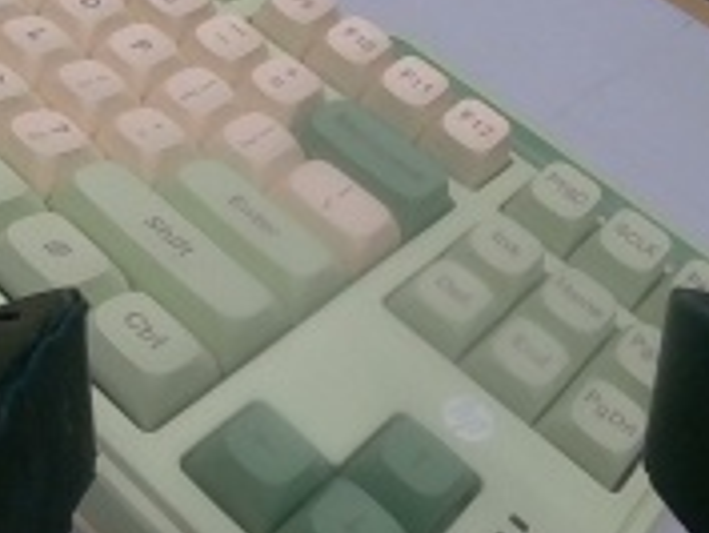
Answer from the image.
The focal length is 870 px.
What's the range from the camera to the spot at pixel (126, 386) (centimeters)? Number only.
14.4
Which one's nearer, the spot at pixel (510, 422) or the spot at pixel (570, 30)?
spot at pixel (510, 422)
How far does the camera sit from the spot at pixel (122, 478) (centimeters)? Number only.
13.7
